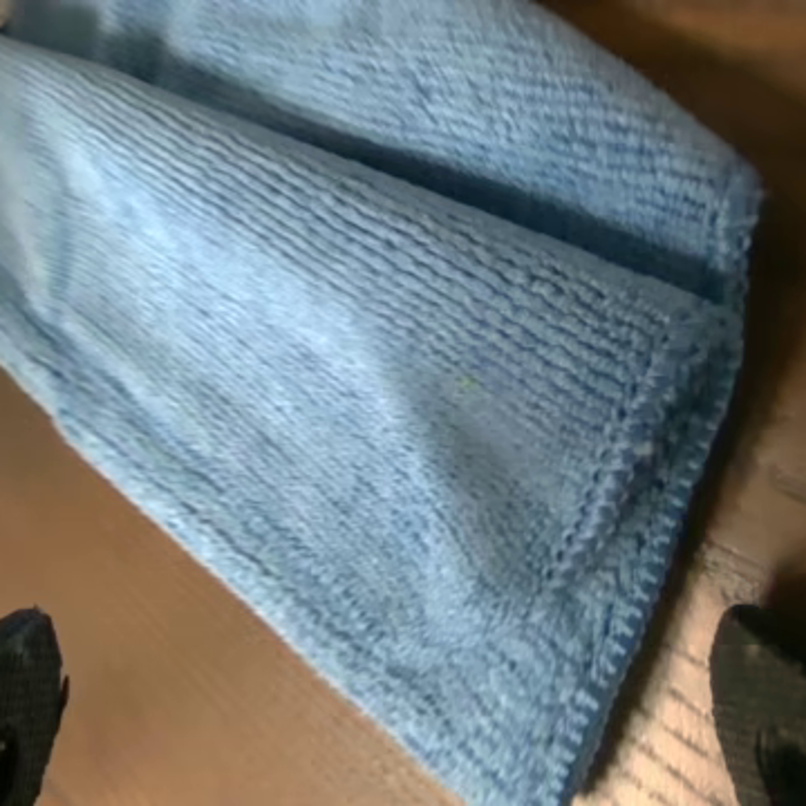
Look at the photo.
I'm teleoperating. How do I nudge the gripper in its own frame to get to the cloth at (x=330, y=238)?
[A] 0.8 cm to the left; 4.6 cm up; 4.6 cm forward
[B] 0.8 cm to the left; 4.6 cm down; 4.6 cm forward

[A] 0.8 cm to the left; 4.6 cm up; 4.6 cm forward

